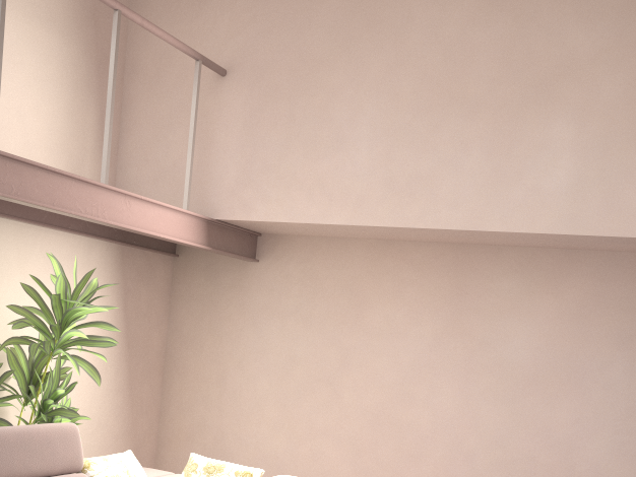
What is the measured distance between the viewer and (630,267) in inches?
231

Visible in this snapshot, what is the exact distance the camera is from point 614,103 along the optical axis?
17.7 ft

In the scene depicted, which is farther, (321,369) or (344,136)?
(321,369)

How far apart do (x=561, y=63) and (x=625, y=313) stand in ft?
5.09

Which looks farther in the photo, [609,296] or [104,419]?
[104,419]

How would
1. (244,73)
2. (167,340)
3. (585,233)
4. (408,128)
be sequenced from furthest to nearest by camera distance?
(167,340), (244,73), (408,128), (585,233)

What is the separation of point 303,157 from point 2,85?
185 centimetres

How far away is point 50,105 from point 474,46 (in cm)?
261

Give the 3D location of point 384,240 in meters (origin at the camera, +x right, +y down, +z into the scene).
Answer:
(0.46, 0.02, 6.53)

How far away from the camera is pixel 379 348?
6429mm

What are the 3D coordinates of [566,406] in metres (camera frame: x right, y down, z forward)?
(1.60, 1.07, 5.88)

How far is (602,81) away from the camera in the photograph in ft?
17.8

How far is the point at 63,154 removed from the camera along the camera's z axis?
20.1 ft

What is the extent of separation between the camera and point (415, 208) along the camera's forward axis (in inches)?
227

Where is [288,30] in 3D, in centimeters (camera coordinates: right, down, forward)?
(-20, -128, 626)

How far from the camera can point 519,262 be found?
20.1 ft

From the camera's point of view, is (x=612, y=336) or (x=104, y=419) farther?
(x=104, y=419)

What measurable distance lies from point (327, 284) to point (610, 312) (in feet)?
6.32

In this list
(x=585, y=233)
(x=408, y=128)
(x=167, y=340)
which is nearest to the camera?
(x=585, y=233)

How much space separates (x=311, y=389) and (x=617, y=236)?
94.3 inches

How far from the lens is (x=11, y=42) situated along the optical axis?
5683 mm

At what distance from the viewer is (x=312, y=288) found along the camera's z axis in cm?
669

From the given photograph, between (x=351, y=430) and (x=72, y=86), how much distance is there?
9.66ft
